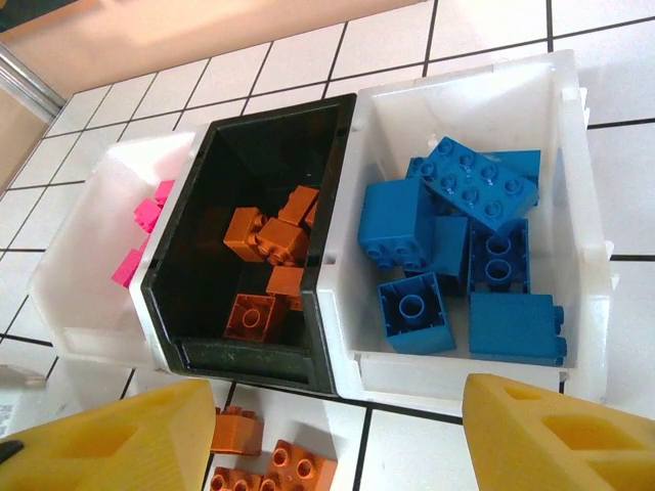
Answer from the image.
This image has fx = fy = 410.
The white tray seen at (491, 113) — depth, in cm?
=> 24.0
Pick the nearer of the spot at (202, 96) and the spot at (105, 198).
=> spot at (105, 198)
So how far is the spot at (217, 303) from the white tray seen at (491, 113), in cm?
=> 22.3
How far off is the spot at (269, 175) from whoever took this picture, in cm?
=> 33.9
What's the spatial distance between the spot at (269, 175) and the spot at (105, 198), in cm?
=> 14.6
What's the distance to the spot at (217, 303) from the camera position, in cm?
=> 29.5
